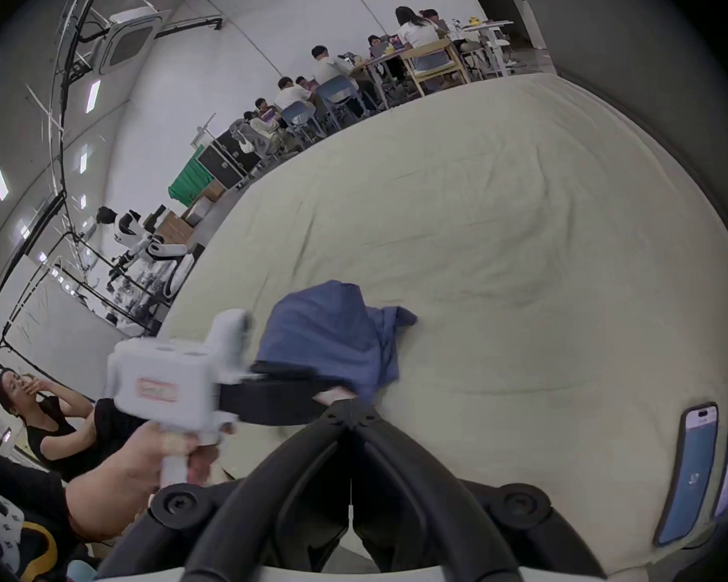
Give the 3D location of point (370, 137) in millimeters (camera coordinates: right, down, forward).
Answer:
(33, -600, 854)

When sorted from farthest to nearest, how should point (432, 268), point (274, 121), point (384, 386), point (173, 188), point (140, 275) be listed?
point (173, 188) > point (274, 121) > point (140, 275) > point (432, 268) > point (384, 386)

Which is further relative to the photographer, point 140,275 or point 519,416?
point 140,275

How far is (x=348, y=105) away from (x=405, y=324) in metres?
3.653

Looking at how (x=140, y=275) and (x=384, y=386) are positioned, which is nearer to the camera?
(x=384, y=386)

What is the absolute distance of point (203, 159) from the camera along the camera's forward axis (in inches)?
165.16

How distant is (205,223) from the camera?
5314 millimetres

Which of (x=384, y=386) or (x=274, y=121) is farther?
(x=274, y=121)

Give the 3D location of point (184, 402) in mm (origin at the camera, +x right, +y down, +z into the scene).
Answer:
(-133, 83, 139)

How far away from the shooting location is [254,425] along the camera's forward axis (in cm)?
36.0

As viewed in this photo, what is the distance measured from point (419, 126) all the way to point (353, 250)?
0.562 m

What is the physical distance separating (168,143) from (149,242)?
7184 millimetres

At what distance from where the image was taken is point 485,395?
23.0 centimetres

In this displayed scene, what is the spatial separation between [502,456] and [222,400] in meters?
0.262

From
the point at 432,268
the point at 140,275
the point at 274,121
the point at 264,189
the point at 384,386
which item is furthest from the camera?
the point at 274,121

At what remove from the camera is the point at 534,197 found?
33.2 cm

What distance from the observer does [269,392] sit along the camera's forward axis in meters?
0.166

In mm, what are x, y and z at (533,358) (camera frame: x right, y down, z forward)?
(186, 71, 224)

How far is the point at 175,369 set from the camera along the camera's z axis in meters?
0.144

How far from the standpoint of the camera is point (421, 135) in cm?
64.9

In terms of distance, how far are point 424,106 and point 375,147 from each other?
35.9cm

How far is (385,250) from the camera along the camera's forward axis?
0.435 metres

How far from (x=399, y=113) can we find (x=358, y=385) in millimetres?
1100
